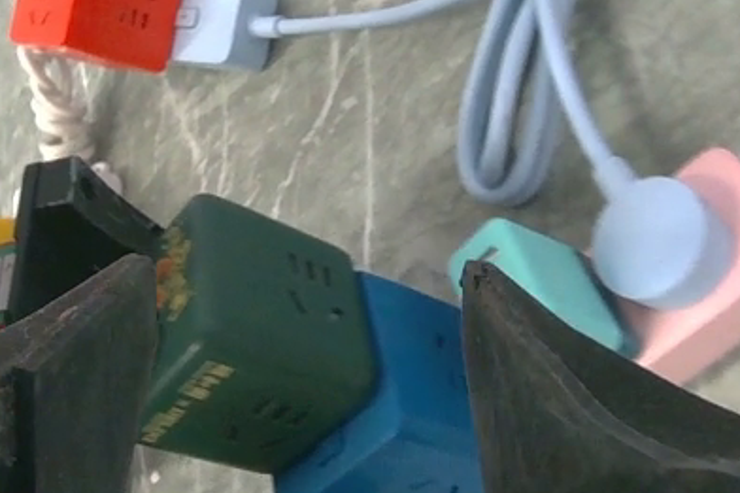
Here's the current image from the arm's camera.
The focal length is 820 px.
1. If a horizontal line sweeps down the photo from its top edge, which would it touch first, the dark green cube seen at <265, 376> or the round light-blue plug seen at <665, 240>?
the round light-blue plug
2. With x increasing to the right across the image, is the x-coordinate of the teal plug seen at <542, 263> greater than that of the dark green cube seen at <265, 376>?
yes
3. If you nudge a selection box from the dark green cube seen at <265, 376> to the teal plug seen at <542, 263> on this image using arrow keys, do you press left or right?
right
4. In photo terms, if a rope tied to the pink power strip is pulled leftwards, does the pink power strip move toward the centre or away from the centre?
toward the centre
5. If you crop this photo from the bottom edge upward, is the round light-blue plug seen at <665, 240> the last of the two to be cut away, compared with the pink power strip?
yes
